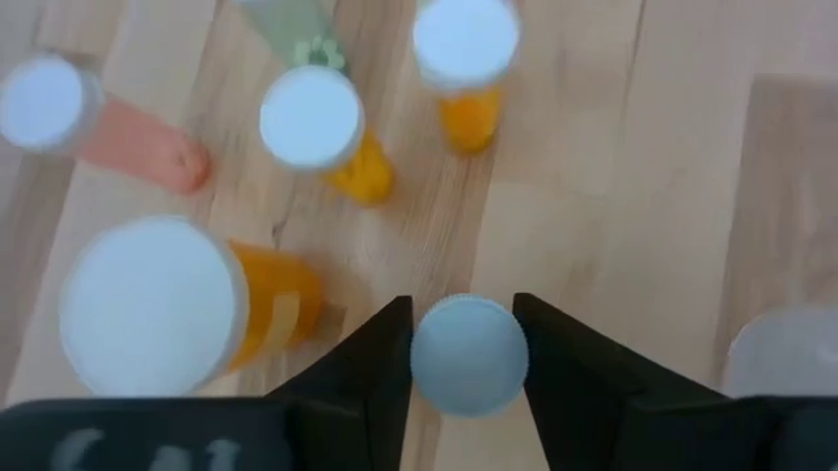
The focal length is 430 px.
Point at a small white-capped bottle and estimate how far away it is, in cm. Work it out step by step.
Position in the image: (468, 356)
Edge pixels: (469, 295), (469, 416)
Apparent size = 416 - 295 = 121 px
True size: about 2.6 cm
Depth = focal length * true size / apparent size = 430 * 2.6 / 121 = 9.2 cm
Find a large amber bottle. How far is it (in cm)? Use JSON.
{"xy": [172, 308], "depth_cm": 9.9}
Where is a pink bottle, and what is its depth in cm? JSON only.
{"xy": [79, 118], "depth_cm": 11.5}
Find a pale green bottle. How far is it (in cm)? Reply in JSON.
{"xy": [300, 26], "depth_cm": 16.5}
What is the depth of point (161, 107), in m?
0.181
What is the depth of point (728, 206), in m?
0.151
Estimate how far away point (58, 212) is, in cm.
18.0
